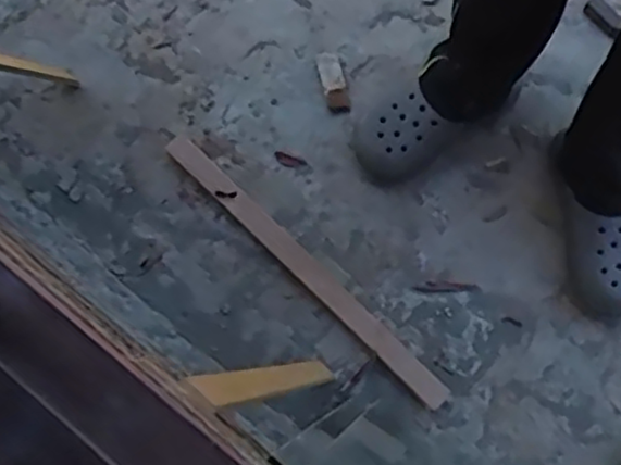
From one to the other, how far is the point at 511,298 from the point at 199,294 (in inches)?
16.12

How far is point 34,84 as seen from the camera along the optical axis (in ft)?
3.495

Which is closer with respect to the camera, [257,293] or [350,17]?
[257,293]

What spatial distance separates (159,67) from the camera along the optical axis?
43.00 inches

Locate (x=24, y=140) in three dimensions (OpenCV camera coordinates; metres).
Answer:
(-0.395, -0.127, 1.059)

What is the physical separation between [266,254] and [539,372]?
0.388 meters

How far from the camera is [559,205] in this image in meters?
1.009

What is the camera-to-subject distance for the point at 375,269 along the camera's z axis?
1001 mm

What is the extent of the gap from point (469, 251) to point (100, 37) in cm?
60.9

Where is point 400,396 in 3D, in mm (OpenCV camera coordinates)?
(113, 205, 936)

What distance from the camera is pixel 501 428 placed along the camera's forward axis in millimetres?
929

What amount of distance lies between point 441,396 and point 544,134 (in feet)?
1.337

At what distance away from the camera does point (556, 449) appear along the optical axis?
92.3cm

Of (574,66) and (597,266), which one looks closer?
(597,266)

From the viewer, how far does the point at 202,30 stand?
1104mm

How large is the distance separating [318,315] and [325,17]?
0.447m

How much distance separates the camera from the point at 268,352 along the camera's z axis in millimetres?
954

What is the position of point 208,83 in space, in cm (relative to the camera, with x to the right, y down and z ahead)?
(-14.6, -21.4, 108.5)

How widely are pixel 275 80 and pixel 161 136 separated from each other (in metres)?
0.179

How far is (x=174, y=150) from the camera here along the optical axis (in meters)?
1.055

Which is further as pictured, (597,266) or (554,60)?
(554,60)
